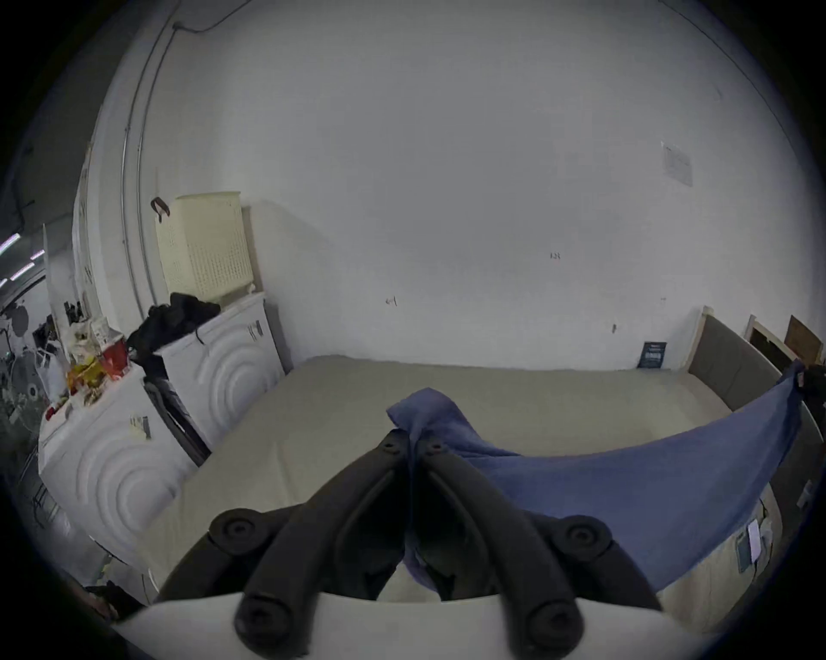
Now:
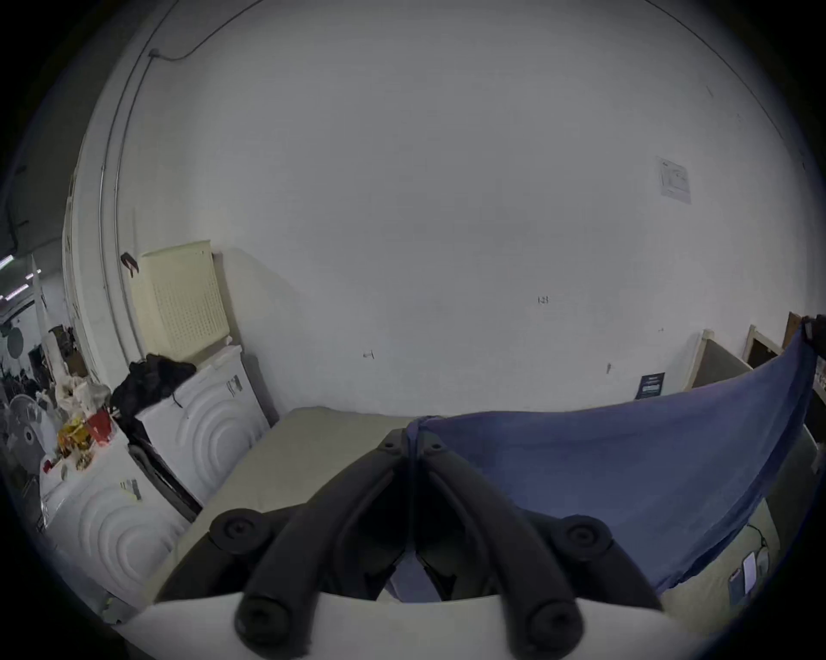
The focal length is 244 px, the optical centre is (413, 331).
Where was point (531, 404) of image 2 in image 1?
[541, 357]
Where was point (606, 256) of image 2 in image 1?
[612, 223]
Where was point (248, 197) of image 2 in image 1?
[281, 153]
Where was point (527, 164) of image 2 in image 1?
[543, 137]
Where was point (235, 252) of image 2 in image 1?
[265, 205]
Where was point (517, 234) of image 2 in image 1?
[532, 195]
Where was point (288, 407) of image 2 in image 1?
[305, 356]
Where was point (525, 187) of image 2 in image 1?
[541, 157]
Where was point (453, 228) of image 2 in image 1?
[476, 186]
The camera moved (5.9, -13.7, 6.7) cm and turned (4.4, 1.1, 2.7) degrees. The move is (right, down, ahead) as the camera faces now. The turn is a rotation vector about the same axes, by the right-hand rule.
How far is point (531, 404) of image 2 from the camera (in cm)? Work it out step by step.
Match in image 1: (541, 357)
Lens distortion: too large to triangulate
Estimated depth ≈ 89.1 cm
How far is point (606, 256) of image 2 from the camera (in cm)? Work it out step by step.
Match in image 1: (612, 223)
Lens distortion: too large to triangulate
Estimated depth ≈ 64.8 cm
